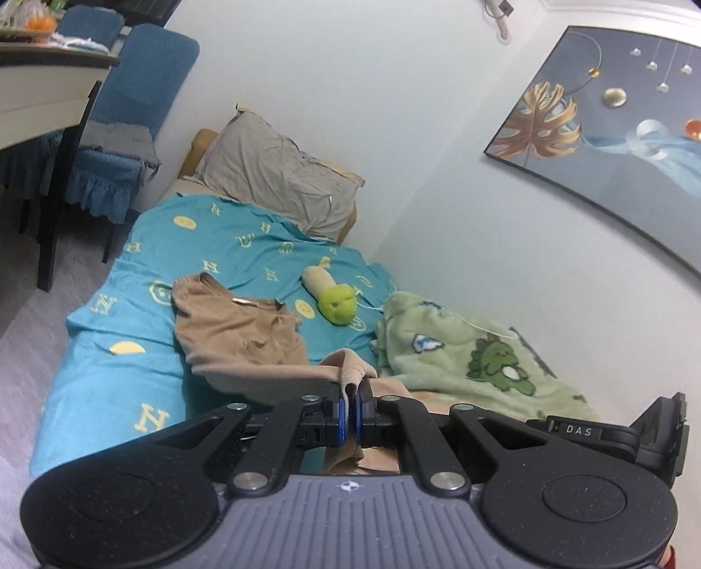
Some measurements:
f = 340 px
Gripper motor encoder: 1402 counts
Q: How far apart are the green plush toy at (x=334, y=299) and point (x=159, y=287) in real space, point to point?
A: 49.4 cm.
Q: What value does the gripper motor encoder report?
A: 1402 counts
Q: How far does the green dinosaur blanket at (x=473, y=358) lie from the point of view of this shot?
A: 75.3 cm.
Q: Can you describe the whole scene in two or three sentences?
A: The view looks over a black gripper toward a bed against pale walls, with tan clothing caught between the gripper's jaws. The bed has a patterned sheet, a pillow, a small soft toy and a folded blanket on it. Chairs and part of a table stand on the left, and a framed picture hangs on the right wall.
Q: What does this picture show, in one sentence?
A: A black gripper is holding a piece of tan fabric above a bed in a room with pale walls.
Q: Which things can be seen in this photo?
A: A gripper, a bed, a pillow, a patterned sheet, tan clothing, a soft toy, a blanket, chairs, part of a table and a wall picture.
